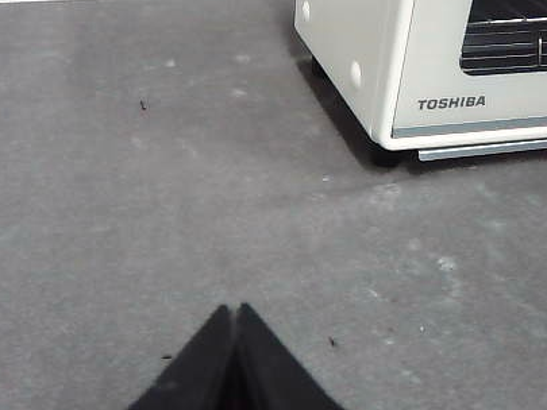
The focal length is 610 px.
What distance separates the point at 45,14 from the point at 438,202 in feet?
1.53

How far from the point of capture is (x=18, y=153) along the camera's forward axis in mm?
399

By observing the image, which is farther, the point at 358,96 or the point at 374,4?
the point at 358,96

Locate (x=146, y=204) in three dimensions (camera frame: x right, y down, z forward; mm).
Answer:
(-75, 0, 359)

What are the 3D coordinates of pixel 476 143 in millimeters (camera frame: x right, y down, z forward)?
(124, -38, 384)

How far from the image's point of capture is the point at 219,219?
1.149ft

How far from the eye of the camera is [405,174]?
0.40m

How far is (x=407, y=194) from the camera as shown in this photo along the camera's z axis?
0.38 m

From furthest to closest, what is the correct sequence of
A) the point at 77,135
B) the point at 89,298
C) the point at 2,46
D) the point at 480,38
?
the point at 2,46 > the point at 77,135 > the point at 480,38 > the point at 89,298

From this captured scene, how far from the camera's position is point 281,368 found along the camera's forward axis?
0.10 m

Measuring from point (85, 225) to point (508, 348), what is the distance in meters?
0.22

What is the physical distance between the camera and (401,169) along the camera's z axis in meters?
0.40

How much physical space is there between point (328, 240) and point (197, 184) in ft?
0.30

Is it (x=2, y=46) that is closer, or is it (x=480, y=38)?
(x=480, y=38)

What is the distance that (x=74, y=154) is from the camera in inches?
15.81

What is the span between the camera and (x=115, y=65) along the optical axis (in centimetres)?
52.1

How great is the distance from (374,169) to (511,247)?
9.7cm

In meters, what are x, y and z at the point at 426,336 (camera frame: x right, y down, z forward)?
(0.069, 0.059, 0.287)

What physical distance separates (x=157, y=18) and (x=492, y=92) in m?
0.38

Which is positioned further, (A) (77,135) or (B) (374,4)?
(A) (77,135)

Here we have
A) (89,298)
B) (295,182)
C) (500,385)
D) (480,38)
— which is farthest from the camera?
(295,182)

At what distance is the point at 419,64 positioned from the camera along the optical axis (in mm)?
340

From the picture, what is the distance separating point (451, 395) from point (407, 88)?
6.61 inches
